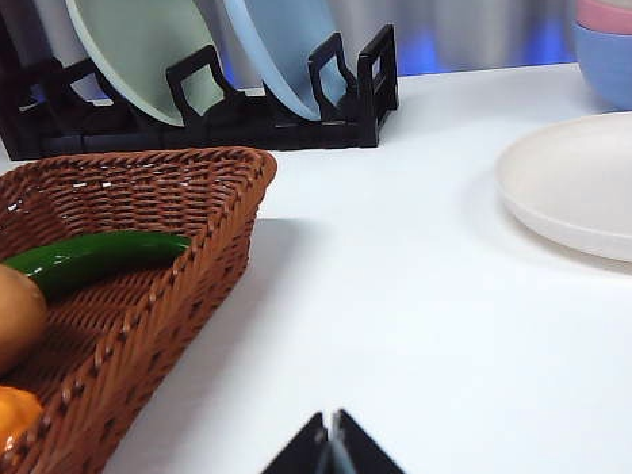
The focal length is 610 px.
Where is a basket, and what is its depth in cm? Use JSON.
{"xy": [118, 335], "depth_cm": 24.7}
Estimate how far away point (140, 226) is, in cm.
43.2
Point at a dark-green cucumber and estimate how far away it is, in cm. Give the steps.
Pixel: (66, 264)
Edges: (91, 234), (104, 276)
Apparent span = √((104 − 91)² + (276 − 234)²) = 44 px
Actual span ≈ 2.7 cm
Distance = focal length × actual span ÷ apparent span = 610 × 2.7 ÷ 44 = 37.4 cm
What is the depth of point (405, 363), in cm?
31.0
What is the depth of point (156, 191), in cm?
42.3
